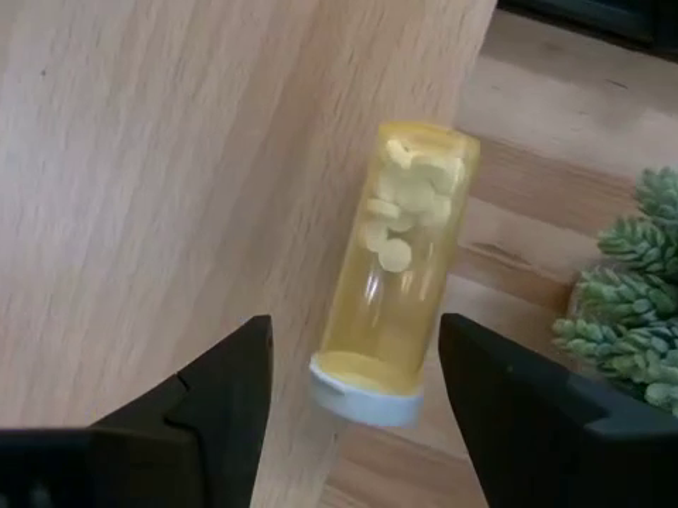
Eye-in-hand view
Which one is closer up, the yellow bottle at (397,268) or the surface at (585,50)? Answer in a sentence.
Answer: Comparing how far the yellow bottle at (397,268) and the surface at (585,50) are from the camera, the nearer is the yellow bottle at (397,268).
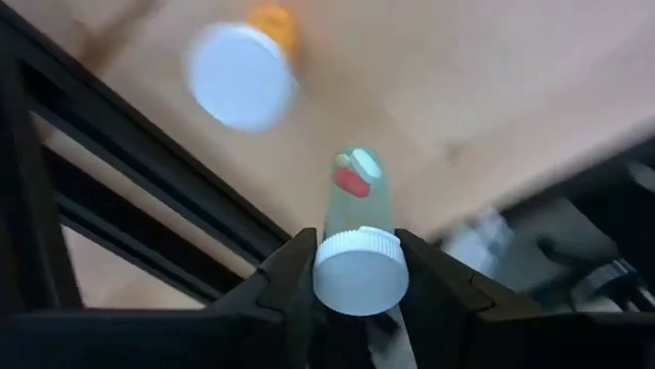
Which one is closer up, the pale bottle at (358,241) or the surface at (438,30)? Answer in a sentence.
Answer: Comparing how far the pale bottle at (358,241) and the surface at (438,30) are from the camera, the nearer is the pale bottle at (358,241).
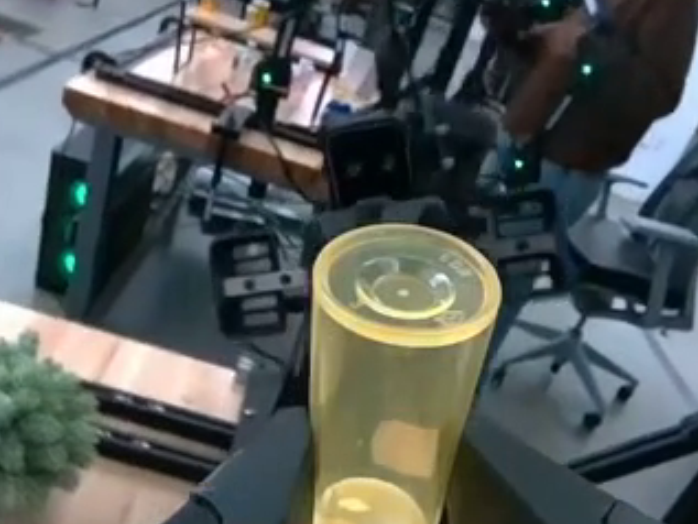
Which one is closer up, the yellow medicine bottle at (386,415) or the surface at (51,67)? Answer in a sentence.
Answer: Comparing how far the yellow medicine bottle at (386,415) and the surface at (51,67) are from the camera, the nearer is the yellow medicine bottle at (386,415).
